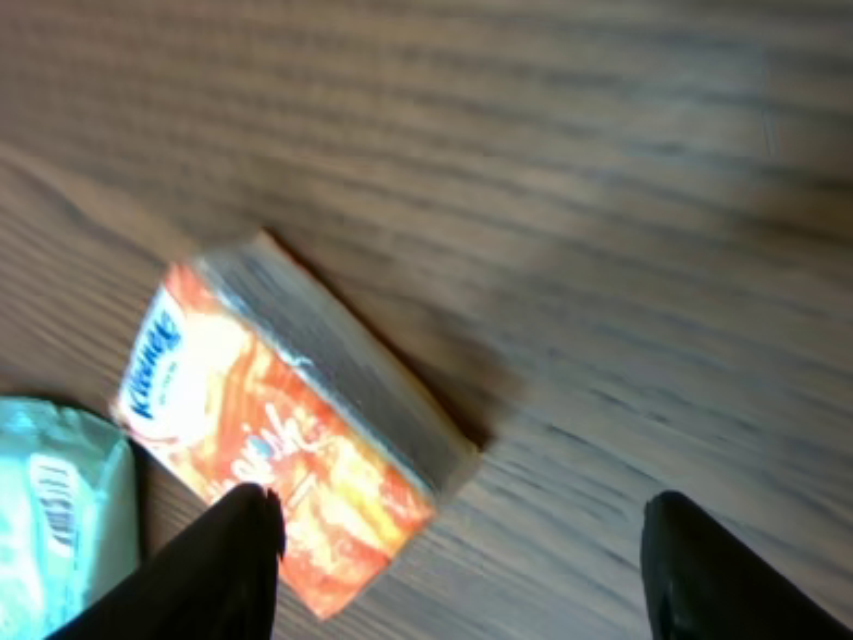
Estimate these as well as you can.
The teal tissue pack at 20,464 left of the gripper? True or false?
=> true
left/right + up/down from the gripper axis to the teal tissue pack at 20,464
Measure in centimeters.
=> It's 12.7 cm to the left and 6.0 cm down.
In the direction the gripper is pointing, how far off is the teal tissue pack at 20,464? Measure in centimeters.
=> About 8.1 cm along the axis.
